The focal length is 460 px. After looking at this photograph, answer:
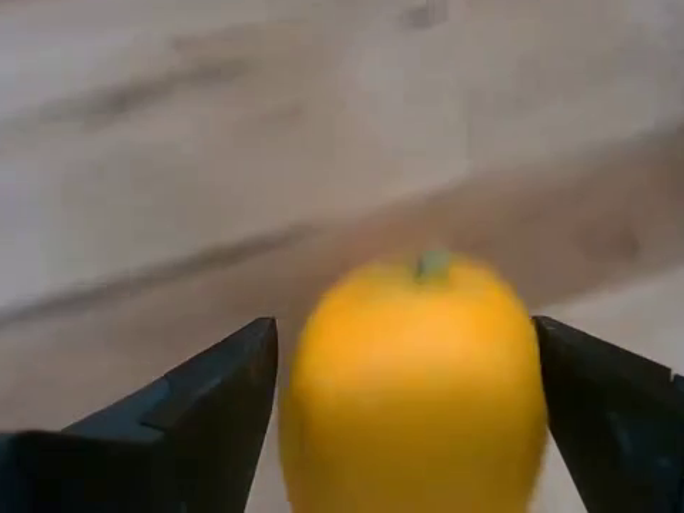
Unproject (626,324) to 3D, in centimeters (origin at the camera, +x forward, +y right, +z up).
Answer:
(14.3, 9.2, -2.2)

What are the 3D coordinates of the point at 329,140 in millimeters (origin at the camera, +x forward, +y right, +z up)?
(107, -3, 27)

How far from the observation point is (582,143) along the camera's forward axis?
0.381ft

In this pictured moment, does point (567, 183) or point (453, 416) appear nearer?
point (453, 416)

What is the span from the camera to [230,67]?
0.098m

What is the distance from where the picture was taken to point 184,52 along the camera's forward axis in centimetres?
9.6

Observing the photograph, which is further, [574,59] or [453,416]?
[574,59]

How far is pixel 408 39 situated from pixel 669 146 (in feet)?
0.259

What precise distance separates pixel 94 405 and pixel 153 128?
0.249 feet

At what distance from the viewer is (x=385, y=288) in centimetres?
9.3

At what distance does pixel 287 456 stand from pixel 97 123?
80 mm

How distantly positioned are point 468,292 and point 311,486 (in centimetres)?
4.9

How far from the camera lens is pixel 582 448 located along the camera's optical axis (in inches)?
3.21

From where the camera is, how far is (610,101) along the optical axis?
0.113m

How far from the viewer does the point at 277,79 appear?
0.328 feet

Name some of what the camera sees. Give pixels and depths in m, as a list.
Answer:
- lemon [317,385]: 0.088 m

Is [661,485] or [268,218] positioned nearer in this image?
[661,485]

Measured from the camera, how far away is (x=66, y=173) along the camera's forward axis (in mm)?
102
